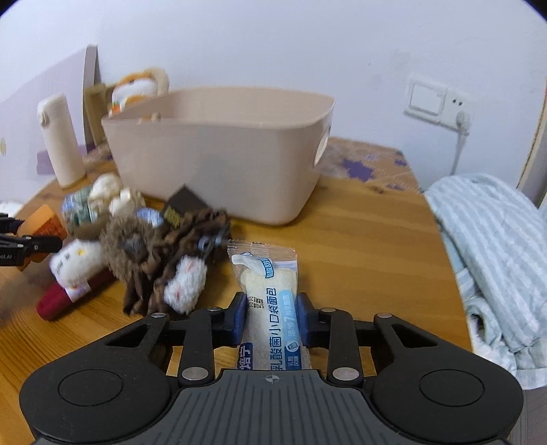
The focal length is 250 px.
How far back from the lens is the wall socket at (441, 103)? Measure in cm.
The wall socket at (441, 103) sits about 39.8 cm away.
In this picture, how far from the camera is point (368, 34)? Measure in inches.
I'd estimate 13.9 in.
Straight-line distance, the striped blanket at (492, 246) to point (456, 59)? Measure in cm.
Roughly 39.6 cm in a straight line.
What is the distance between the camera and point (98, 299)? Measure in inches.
It's roughly 7.9 in from the lens.
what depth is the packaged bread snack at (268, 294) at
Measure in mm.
Roughly 132 mm from the viewpoint.
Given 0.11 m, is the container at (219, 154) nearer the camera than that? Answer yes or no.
No.
